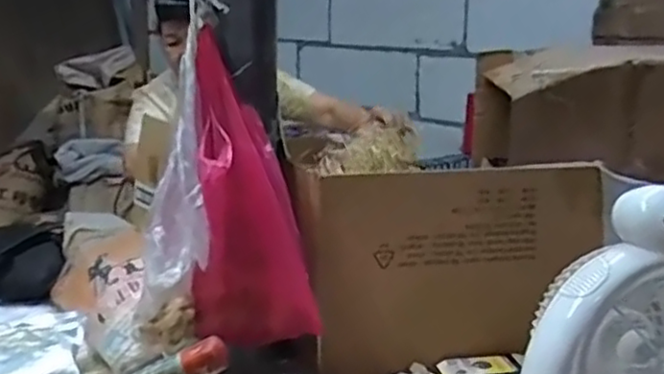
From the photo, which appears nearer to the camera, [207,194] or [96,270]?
[207,194]

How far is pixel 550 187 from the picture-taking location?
0.838m

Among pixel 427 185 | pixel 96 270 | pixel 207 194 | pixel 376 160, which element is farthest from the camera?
pixel 376 160

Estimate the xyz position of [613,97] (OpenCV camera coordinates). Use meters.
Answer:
(0.460, -0.147, 1.124)

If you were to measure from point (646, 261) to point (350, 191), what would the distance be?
31.6cm

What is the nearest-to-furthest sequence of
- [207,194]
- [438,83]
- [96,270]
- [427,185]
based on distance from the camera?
[207,194] < [427,185] < [96,270] < [438,83]

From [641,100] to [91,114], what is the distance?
2.164 m

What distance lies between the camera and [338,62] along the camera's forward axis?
252.3 cm

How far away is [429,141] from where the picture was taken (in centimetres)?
209.2

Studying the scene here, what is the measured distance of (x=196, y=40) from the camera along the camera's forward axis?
71.8 cm

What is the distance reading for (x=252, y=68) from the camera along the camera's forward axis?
0.753 meters

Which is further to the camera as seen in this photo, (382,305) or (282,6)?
(282,6)

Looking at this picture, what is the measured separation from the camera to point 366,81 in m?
2.462

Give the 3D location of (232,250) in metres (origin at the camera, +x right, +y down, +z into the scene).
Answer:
(-0.102, 0.065, 0.703)

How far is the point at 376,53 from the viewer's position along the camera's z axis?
7.776ft

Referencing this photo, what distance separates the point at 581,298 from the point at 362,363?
0.968ft

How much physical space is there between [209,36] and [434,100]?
63.78 inches

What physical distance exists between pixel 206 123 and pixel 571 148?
2.526ft

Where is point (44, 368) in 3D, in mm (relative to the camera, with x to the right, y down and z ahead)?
(-322, 204, 771)

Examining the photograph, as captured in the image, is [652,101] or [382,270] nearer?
[382,270]

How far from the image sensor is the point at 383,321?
822 mm

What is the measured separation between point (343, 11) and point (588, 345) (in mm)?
1971

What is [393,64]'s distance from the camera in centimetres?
233.3
